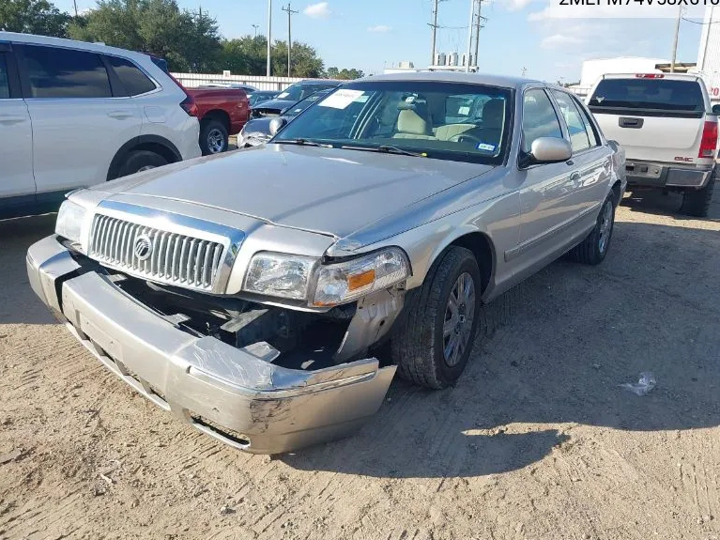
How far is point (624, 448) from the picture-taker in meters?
2.90

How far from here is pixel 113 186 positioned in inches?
126

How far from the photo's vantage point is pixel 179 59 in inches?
2027

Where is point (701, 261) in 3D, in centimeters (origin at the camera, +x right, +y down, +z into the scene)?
(353, -9, 622)

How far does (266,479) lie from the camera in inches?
101

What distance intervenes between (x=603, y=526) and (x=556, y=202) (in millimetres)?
2417

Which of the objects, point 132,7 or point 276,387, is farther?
point 132,7

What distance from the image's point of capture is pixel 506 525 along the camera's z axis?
236cm

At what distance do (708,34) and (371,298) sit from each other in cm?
4856

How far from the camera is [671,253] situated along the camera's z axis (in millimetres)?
6529

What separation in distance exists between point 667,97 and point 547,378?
6.88 metres

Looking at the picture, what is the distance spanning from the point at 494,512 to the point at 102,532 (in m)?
1.49

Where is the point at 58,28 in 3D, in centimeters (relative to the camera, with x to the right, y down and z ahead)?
(-2436, -1952, 4970)

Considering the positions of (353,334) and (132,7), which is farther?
(132,7)

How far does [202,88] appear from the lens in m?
12.0

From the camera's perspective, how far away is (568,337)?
4171mm

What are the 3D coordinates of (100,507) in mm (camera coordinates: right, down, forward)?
(-997, 915, 2372)

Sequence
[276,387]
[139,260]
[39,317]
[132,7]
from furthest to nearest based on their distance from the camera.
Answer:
[132,7]
[39,317]
[139,260]
[276,387]

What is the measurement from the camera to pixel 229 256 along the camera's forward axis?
2.41 metres

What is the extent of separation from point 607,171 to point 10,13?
52203 mm

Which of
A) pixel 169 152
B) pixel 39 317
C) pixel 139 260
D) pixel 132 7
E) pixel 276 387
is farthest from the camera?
pixel 132 7

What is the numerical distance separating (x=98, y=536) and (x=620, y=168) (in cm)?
554

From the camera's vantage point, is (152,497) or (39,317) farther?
(39,317)
